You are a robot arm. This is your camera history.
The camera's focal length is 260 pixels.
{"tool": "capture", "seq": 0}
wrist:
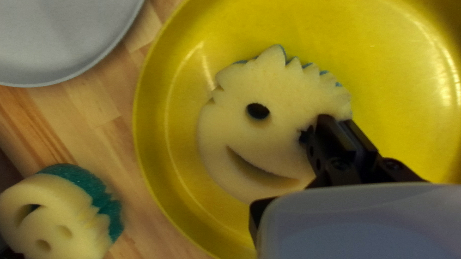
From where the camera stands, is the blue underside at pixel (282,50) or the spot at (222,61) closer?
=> the blue underside at pixel (282,50)
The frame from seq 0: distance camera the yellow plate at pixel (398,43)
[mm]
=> approximately 162 mm
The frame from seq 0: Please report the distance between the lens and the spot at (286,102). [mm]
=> approximately 153 mm
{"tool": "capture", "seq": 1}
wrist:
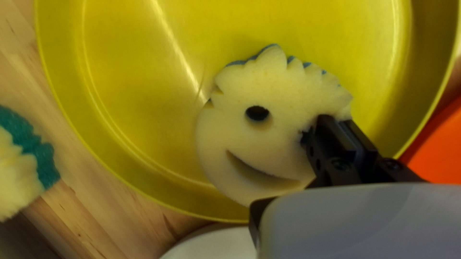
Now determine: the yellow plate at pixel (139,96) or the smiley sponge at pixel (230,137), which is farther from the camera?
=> the yellow plate
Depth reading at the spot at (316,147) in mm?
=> approximately 138 mm
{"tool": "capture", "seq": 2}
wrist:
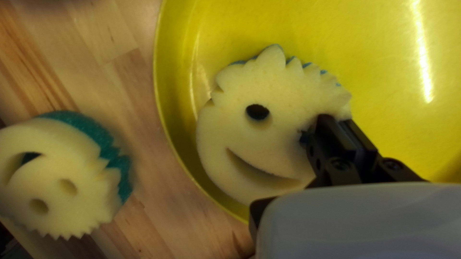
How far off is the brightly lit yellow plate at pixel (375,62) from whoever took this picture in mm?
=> approximately 174 mm
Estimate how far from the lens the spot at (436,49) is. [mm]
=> approximately 168 mm
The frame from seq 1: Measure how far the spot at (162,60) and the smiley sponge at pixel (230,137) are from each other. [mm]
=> approximately 74 mm
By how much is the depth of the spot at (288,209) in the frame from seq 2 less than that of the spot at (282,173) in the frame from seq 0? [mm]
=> 97 mm
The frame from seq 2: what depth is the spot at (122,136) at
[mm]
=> approximately 215 mm
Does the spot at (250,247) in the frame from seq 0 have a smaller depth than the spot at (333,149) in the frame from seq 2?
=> no
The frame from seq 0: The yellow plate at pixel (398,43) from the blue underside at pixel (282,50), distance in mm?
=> approximately 79 mm
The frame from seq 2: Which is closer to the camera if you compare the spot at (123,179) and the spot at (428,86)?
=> the spot at (428,86)
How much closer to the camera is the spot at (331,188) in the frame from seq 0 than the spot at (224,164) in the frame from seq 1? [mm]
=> 95 mm
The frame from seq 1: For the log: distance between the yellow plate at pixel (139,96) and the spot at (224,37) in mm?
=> approximately 78 mm
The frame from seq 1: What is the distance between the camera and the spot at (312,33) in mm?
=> approximately 166 mm
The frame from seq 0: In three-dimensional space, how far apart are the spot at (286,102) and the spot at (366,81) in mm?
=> approximately 64 mm
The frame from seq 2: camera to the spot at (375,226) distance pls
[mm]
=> approximately 67 mm
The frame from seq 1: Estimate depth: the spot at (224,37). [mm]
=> approximately 172 mm
